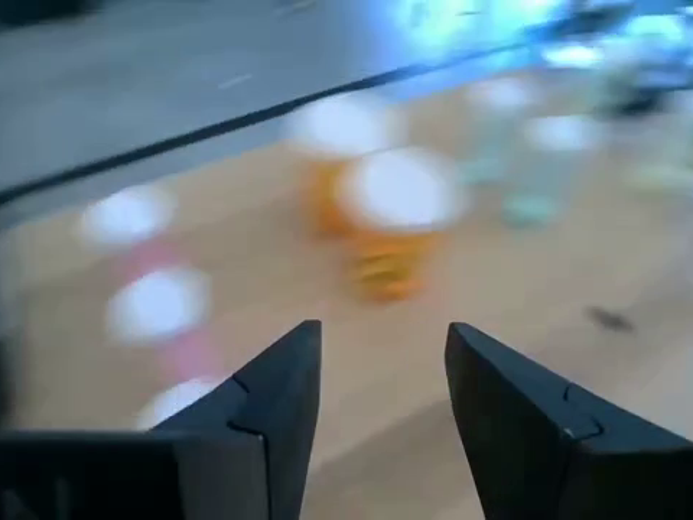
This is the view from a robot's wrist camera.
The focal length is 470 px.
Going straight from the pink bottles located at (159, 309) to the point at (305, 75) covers 213 cm.
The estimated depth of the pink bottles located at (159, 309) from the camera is 17 cm.
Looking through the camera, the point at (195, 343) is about 23 cm away.
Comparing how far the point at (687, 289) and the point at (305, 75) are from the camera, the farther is the point at (305, 75).
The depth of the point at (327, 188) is 24 cm.
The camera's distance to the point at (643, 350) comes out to 40 cm.
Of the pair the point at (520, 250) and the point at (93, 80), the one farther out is the point at (93, 80).
